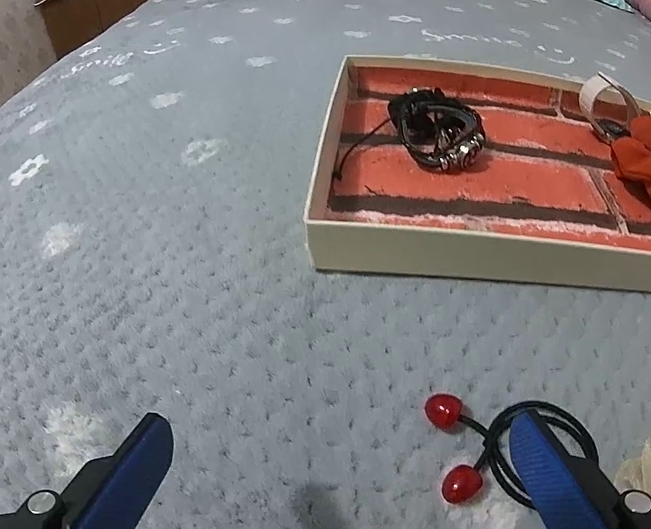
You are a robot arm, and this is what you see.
The range from the camera to point column 77, row 34 is 1350 millimetres.
Point column 8, row 471 appears at a camera distance of 142 millimetres.
Point column 8, row 471 and point column 77, row 34 are 1877 millimetres apart.
Relative to the camera, point column 77, row 387 sits at a depth of 176 millimetres.
In the depth comparison of point column 381, row 509 and point column 439, row 156, the closer one is point column 381, row 509.
